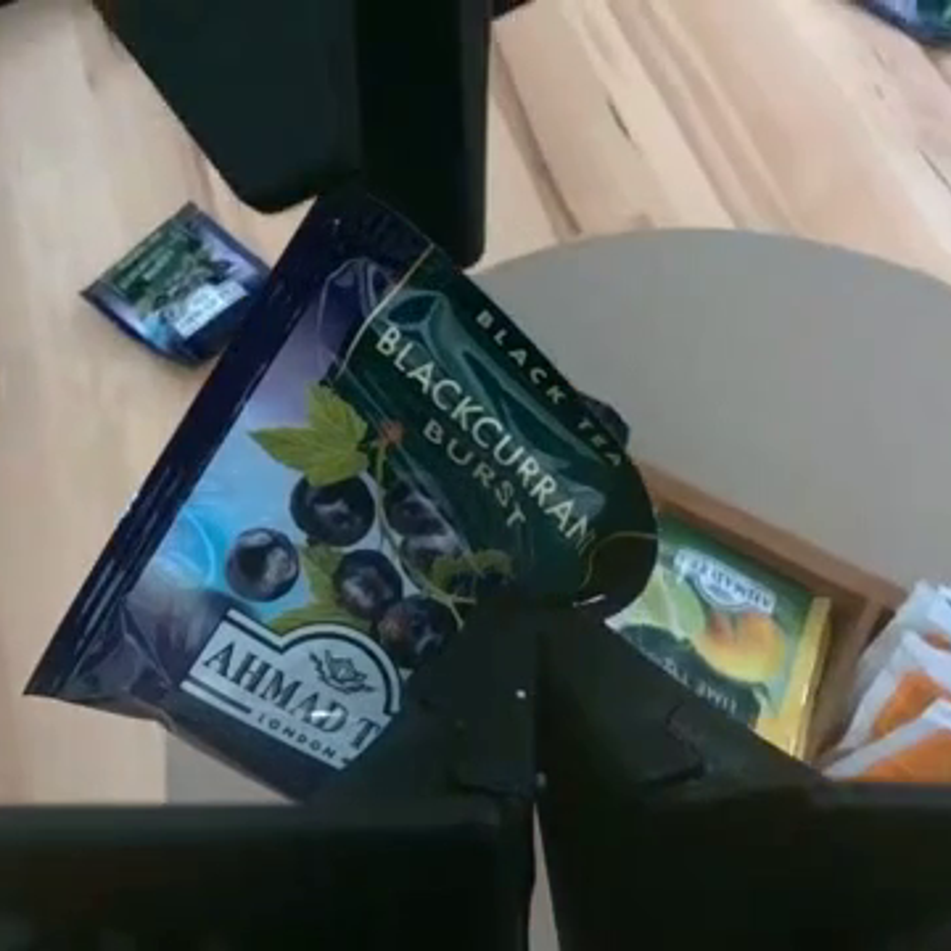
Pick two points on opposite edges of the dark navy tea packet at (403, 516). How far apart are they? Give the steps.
True size ≈ 6.7 cm
Opposite edges: (249, 772), (519, 327)
Size in pixels = √((519 - 249)² + (772 - 327)²) = 521 px
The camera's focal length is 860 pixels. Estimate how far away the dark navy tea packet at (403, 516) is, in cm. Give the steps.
Distance from the camera = focal length · true size / size in pixels = 860 · 6.7 / 521 = 11.1 cm
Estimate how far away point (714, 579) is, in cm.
25.7
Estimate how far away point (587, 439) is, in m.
0.111
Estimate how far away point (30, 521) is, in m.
0.344
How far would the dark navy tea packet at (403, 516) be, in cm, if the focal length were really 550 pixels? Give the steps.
Distance from the camera = focal length · true size / size in pixels = 550 · 6.7 / 521 = 7.1 cm
